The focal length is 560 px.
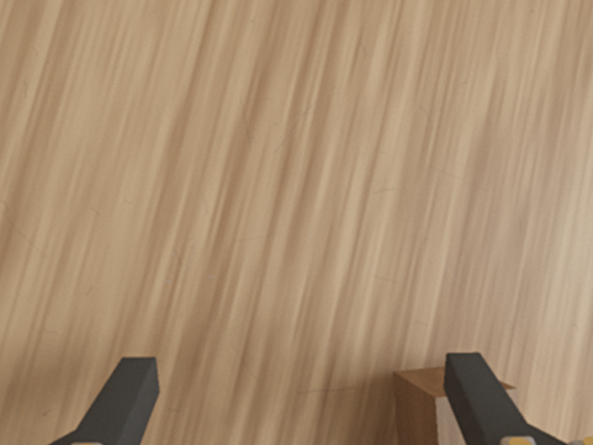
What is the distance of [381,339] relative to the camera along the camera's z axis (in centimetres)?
19.0

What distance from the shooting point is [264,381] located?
183 mm

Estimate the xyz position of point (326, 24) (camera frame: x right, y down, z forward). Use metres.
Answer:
(0.010, -0.069, 0.192)

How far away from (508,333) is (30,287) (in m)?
0.161

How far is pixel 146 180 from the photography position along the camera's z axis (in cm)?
17.9

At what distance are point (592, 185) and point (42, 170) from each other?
19.3cm

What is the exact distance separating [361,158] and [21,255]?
11.3 centimetres

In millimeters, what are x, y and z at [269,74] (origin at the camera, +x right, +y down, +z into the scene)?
(-9, -50, 188)

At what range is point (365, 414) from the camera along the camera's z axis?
0.188 m

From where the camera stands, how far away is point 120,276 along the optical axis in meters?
0.176

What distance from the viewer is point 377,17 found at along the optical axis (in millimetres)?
196

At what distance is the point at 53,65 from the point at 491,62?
0.151 meters

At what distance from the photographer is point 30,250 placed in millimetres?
172

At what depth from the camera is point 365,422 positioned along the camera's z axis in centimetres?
18.8

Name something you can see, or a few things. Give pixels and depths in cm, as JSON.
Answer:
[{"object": "block", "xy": [434, 444], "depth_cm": 15.9}]
